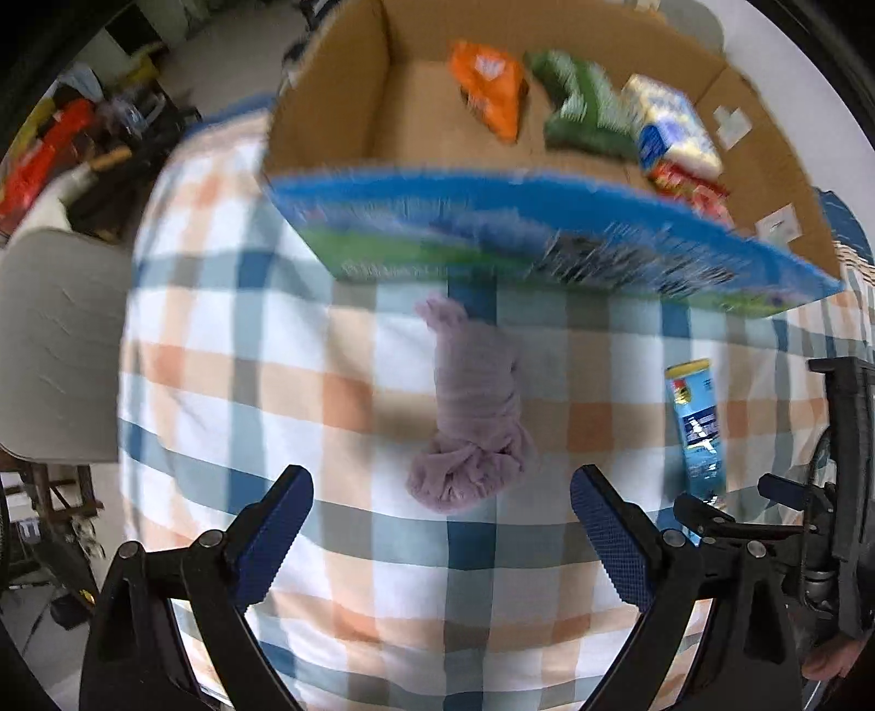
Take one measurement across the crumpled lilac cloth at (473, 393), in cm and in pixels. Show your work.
Actual span ≈ 10.7 cm
Edges: (466, 506), (479, 319)
Apparent span = √((479 - 466)² + (506 - 319)²) = 187 px
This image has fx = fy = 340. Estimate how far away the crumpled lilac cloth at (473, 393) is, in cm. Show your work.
Depth = focal length × actual span / apparent span = 340 × 10.7 / 187 = 19.5 cm
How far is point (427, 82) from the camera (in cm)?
21.7
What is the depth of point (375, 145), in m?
0.21
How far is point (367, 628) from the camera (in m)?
0.17
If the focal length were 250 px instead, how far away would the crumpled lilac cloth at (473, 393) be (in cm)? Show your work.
Depth = focal length × actual span / apparent span = 250 × 10.7 / 187 = 14.3 cm
